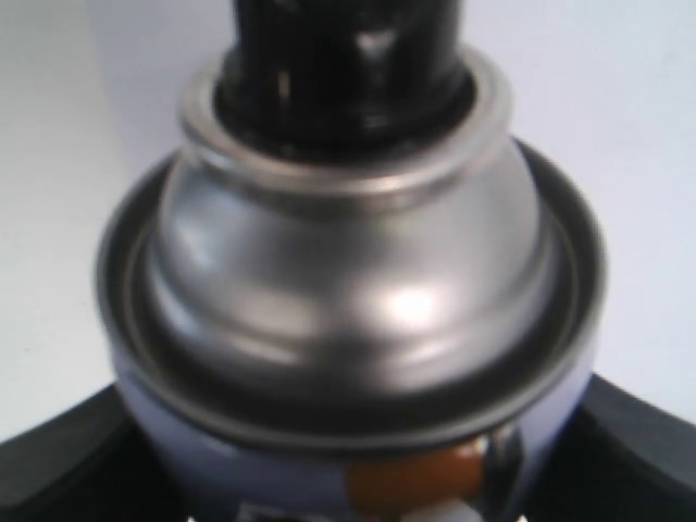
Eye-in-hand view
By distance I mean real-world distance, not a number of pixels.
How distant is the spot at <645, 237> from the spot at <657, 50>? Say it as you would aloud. Six centimetres.
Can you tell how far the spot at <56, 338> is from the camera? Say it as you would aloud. Twenty centimetres.
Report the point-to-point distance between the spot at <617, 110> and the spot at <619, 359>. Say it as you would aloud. Nine centimetres.
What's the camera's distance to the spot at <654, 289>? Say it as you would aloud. Twenty centimetres.
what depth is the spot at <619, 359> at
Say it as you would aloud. Twenty-one centimetres.
